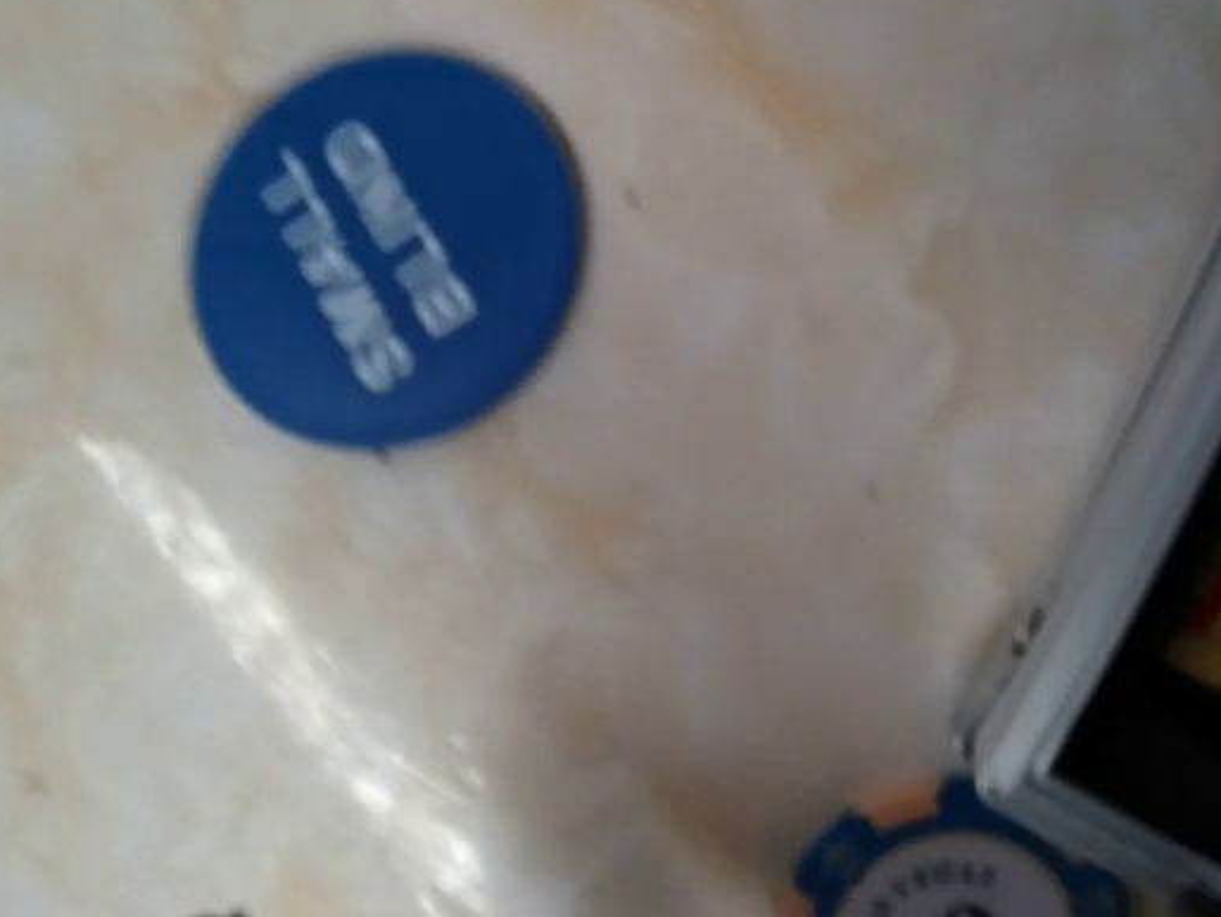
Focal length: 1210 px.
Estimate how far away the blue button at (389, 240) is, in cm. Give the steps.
Real size ≈ 4.8 cm
Opposite edges: (366, 448), (410, 51)
Apparent size = √((410 - 366)² + (448 - 51)²) = 399 px
Depth = focal length · real size / apparent size = 1210 · 4.8 / 399 = 14.6 cm
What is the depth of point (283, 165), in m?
0.14
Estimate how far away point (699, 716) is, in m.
0.13
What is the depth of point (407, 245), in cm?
13.9
